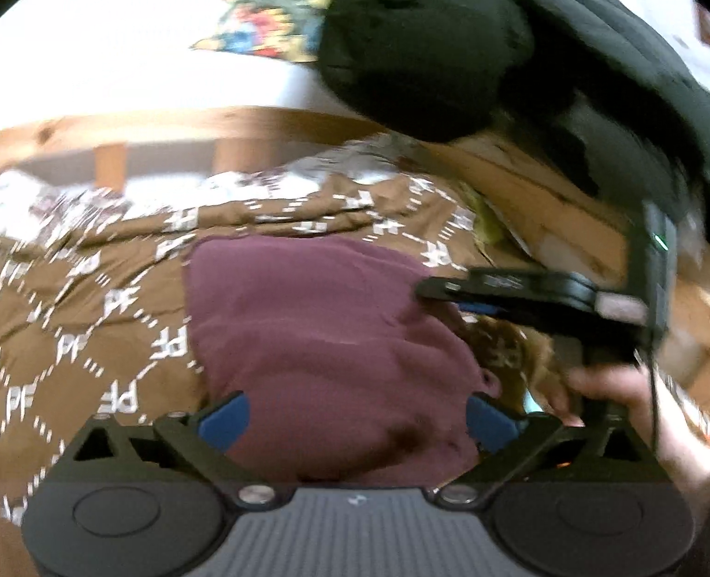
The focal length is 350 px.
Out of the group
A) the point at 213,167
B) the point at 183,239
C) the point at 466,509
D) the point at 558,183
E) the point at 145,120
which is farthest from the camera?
the point at 213,167

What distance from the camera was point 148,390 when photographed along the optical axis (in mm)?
229

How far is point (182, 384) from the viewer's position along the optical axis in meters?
0.245

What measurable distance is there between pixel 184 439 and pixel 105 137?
1.561 ft

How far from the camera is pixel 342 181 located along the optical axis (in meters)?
0.434

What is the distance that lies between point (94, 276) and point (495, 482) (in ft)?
1.149

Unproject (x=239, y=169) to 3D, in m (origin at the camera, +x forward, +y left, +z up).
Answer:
(0.505, 0.183, 0.192)

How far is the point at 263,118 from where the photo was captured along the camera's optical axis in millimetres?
480

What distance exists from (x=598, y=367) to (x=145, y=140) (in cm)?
57.1

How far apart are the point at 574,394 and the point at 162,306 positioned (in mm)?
337

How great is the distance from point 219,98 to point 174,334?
1.360 feet

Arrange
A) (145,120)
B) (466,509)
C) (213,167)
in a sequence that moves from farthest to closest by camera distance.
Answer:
(213,167) > (145,120) > (466,509)

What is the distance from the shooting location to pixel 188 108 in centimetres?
40.3

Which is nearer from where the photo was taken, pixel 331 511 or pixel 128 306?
pixel 331 511

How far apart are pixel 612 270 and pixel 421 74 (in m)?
0.366

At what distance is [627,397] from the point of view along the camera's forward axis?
0.150 meters

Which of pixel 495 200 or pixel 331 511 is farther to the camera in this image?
pixel 495 200

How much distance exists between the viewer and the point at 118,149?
37.1 cm

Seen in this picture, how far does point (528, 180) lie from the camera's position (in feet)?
1.554

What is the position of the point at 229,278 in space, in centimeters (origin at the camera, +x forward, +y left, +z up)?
(28.2, 10.7, 0.9)

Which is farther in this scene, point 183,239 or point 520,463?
point 183,239

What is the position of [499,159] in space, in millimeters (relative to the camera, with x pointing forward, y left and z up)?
(521, -243, 223)

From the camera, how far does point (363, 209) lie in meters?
0.386
